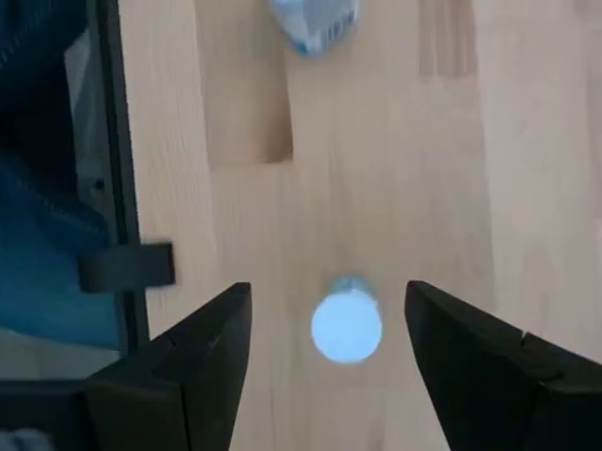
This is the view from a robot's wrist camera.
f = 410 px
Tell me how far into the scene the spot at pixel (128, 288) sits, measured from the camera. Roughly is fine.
Approx. 22 centimeters.
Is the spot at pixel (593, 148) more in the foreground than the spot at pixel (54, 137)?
Yes.
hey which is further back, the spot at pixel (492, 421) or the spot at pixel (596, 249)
The spot at pixel (596, 249).
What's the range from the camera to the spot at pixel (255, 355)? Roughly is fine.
Approx. 22 centimeters.
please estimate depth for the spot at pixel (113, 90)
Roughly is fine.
Approx. 23 centimeters.
